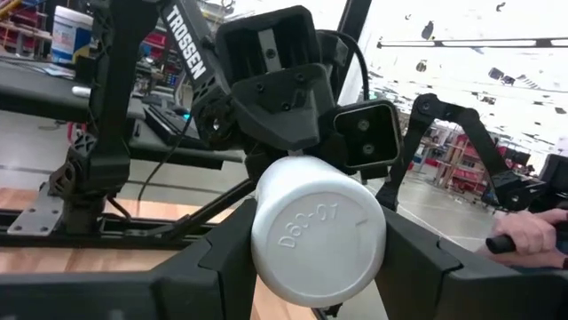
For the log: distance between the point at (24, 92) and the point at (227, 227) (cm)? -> 92.3
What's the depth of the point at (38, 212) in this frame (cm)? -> 46.8
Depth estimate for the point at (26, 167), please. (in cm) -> 219.4
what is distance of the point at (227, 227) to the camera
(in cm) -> 8.1
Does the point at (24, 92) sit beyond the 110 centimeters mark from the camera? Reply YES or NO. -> NO
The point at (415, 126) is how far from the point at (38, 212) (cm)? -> 71.9
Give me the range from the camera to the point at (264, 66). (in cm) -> 17.7
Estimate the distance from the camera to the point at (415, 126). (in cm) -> 61.5
